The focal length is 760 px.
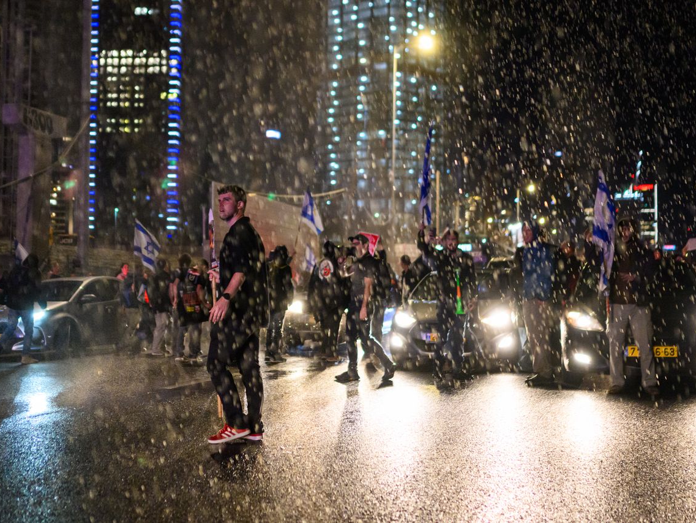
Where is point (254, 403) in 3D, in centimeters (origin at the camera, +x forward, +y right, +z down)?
(574, -70, 107)

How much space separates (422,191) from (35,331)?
22.2 feet

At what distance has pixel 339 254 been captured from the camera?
35.8ft

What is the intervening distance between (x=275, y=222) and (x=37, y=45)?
1267 inches

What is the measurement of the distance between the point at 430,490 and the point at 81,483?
2099mm

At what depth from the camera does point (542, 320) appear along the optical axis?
8.85 meters

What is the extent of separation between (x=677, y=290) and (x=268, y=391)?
15.3ft

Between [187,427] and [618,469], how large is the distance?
134 inches

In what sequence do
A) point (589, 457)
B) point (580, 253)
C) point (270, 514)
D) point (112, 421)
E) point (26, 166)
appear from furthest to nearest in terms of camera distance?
point (26, 166), point (580, 253), point (112, 421), point (589, 457), point (270, 514)

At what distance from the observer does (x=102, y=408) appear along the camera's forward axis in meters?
7.29

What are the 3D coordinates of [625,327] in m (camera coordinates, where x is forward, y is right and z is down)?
(8.12, 2.98, 0.71)

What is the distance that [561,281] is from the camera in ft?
29.3

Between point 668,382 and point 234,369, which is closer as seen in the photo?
point 668,382

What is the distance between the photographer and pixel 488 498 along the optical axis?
4228mm

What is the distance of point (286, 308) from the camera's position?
11923 mm

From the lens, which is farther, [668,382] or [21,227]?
[21,227]

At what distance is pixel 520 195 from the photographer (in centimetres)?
7748

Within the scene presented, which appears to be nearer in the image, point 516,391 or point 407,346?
point 516,391

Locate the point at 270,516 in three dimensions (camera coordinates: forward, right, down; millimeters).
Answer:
(3880, -393, 1299)

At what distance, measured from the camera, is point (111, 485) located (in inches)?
179

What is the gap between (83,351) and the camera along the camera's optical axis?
13141 mm

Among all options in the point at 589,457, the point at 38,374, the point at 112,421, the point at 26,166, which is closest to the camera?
the point at 589,457

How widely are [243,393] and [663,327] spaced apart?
4.54 m
